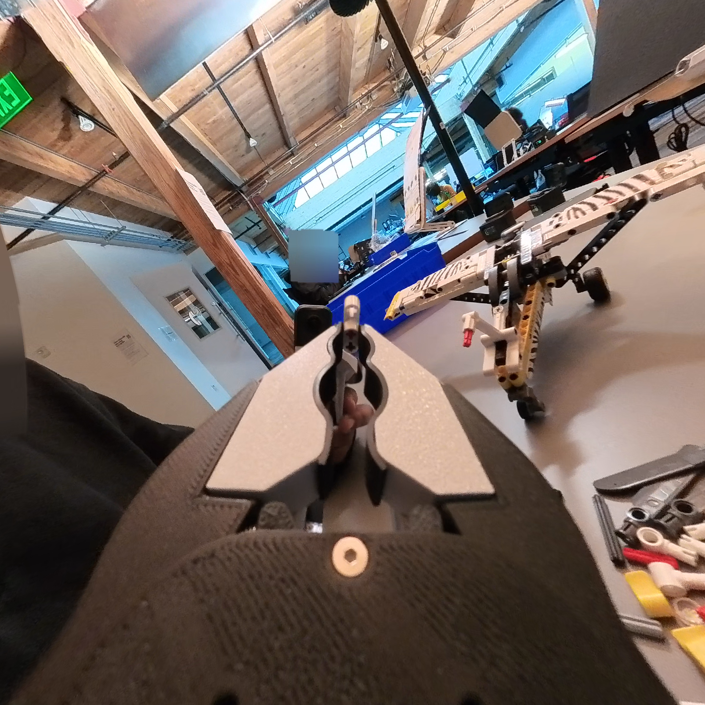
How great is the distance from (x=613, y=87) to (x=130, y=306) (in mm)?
4636

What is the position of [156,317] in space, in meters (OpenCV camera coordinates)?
(-2.722, -0.492, 4.111)

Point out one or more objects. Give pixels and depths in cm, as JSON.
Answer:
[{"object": "blue bin", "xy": [393, 282], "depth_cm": 60.0}]

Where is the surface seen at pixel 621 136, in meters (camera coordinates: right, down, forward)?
(1.745, -1.399, 1.919)

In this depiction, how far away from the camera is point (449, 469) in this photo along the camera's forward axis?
69 mm

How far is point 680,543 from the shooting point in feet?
0.377

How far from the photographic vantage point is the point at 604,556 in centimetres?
12.8

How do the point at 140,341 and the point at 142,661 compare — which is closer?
the point at 142,661

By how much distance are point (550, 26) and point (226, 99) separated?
5.348m

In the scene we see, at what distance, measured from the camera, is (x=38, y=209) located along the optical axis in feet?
10.852

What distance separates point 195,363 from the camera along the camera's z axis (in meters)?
4.297

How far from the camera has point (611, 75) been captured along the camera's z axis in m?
0.365

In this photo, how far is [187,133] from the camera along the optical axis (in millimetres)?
3523

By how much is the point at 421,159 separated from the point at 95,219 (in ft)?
15.562

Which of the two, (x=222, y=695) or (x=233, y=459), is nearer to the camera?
(x=222, y=695)

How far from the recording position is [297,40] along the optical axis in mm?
3646

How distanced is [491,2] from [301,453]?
25.307 ft

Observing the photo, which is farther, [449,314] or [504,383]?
[449,314]
